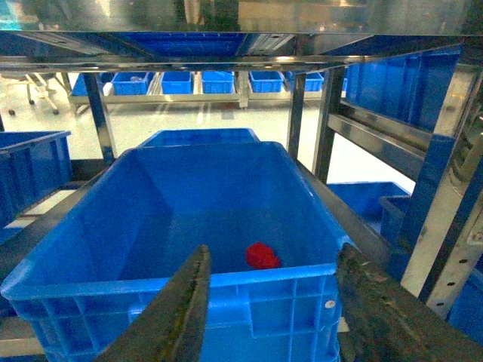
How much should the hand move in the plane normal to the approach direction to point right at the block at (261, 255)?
1.3 cm right, 28.6 cm down
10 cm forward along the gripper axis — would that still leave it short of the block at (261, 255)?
Yes
